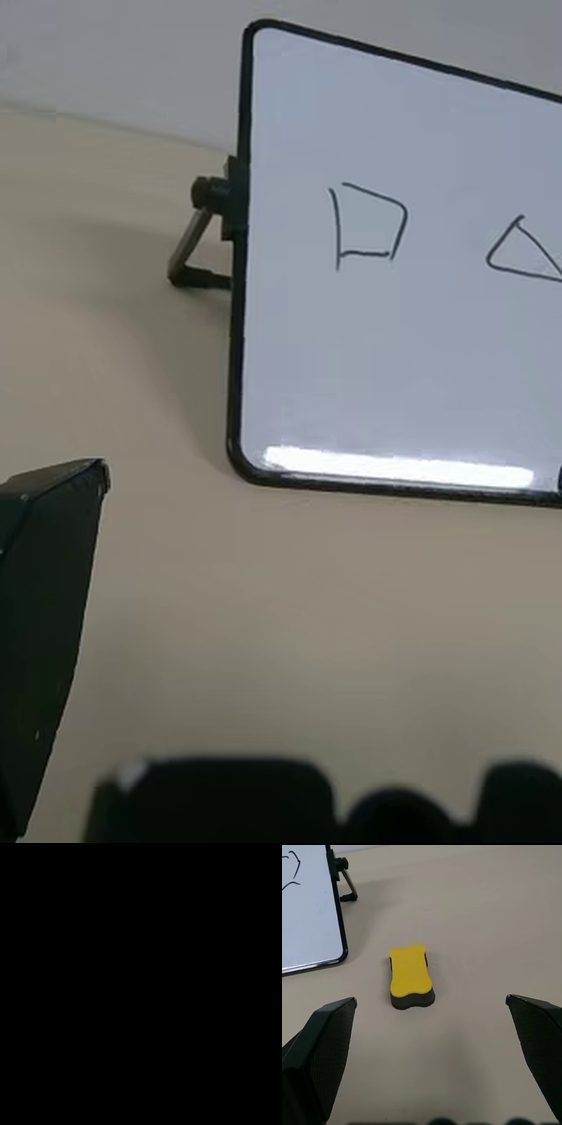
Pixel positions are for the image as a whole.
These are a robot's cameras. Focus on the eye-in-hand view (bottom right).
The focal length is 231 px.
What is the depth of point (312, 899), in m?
0.235
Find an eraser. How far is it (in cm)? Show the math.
Location: (410, 976)
Opposite edges: (391, 980), (429, 975)
Size in the image = sqrt((429 - 391)^2 + (980 - 975)^2) = 38 px
Real size ≈ 3.1 cm
Depth = focal length * real size / size in the image = 231 * 3.1 / 38 = 18.8 cm
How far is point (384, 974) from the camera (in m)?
0.218
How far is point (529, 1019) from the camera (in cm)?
8.5
